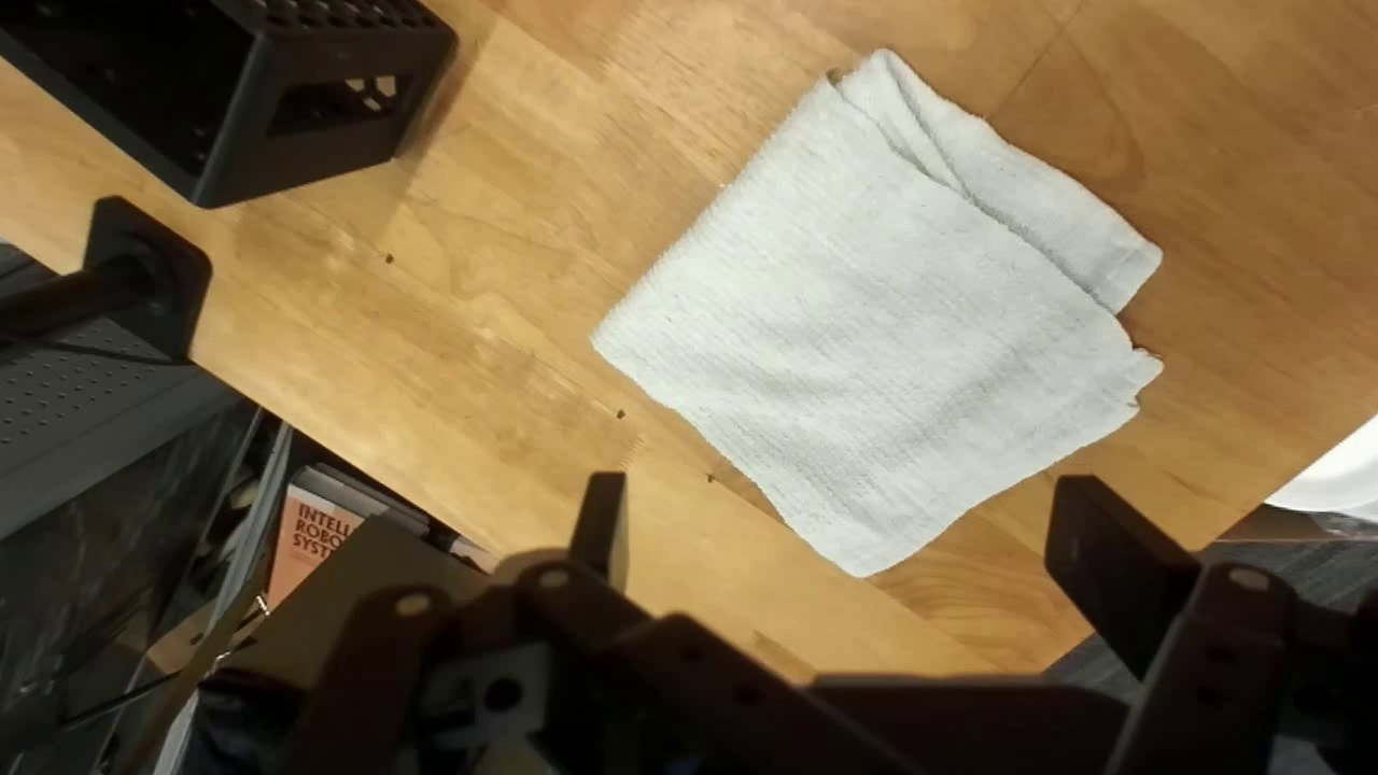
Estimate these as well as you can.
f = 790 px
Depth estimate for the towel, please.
40.7 centimeters from the camera.
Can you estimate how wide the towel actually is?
The towel: about 22.1 centimeters.
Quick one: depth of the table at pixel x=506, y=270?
Approximately 44.0 centimeters.
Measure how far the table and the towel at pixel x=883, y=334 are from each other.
About 20.8 centimeters.
